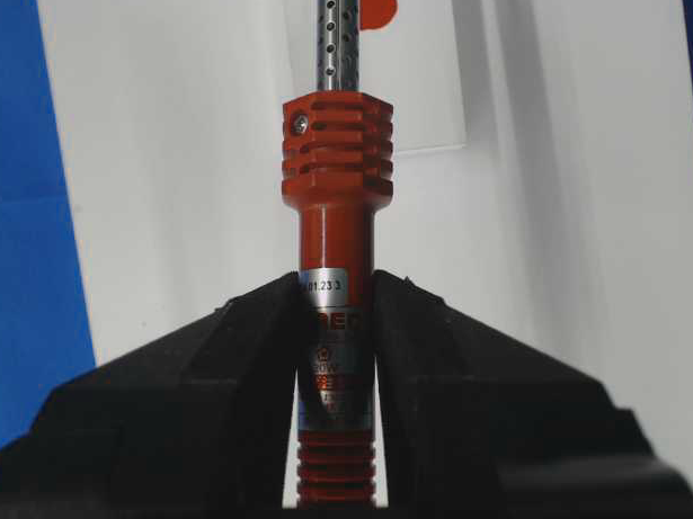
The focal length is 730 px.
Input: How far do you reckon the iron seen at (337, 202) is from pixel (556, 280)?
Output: Straight line: 0.133 meters.
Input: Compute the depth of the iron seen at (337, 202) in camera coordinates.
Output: It's 0.154 meters away.
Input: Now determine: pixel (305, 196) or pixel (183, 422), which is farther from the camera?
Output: Probably pixel (305, 196).
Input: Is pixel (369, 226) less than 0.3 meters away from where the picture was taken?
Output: yes
